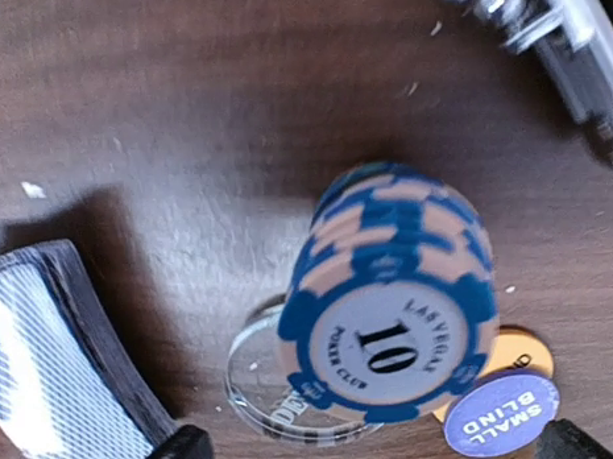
**Question:** When the orange chip at [530, 355] is spotted before the grey-blue-backed card deck at [20, 362] during a straight side-to-side glance across the photo, toward which side, right or left, is the glance moving?
**Answer:** left

**Question:** Would shifting the orange chip at [530, 355] a little to the right in the picture bring it closer to the grey-blue-backed card deck at [20, 362] there?
**Answer:** no

